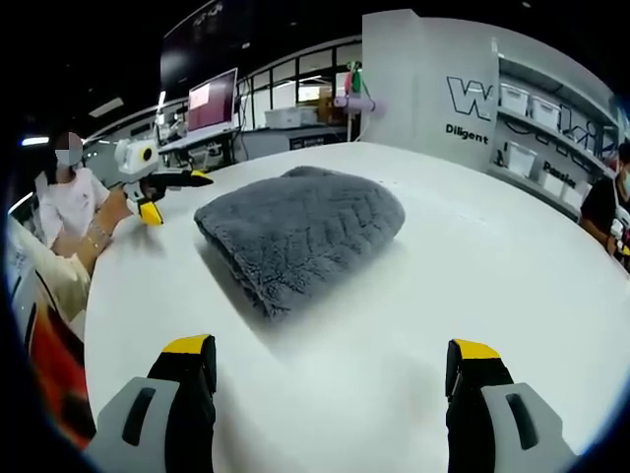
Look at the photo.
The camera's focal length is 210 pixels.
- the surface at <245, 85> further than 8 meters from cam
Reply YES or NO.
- NO.
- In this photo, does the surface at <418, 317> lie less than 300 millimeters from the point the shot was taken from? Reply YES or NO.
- YES.
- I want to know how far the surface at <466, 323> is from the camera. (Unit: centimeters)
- 14.5 centimeters.
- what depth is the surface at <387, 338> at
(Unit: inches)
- 5.6 inches.
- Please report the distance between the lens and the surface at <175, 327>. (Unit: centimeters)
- 14.0 centimeters.
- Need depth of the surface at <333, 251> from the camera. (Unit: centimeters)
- 16.1 centimeters.
